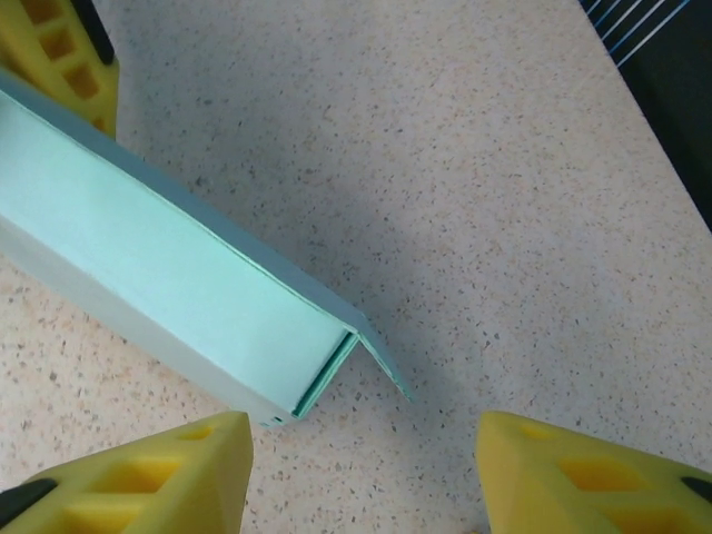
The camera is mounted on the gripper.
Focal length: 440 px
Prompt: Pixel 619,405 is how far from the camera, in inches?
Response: That's 11.9 in.

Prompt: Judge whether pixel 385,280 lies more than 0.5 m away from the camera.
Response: No.

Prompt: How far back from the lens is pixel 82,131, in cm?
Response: Approximately 13.9 cm.

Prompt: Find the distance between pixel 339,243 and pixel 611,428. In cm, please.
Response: ~22.4 cm

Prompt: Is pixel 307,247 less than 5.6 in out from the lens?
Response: No.

